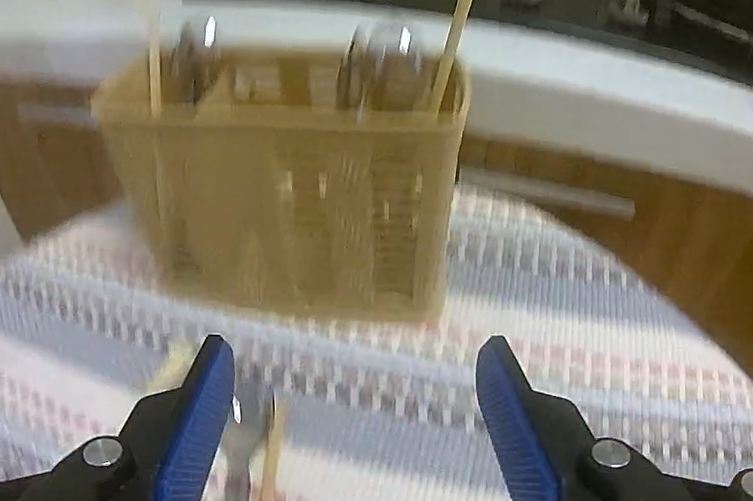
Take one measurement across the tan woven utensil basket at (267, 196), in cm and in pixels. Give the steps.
Real span ~ 15.3 cm
Opposite edges: (258, 307), (286, 50)
Span in pixels = sqrt((286 - 258)**2 + (307 - 50)**2) = 259 px
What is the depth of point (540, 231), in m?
0.369
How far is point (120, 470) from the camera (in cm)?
7.0
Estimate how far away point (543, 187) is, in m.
0.390
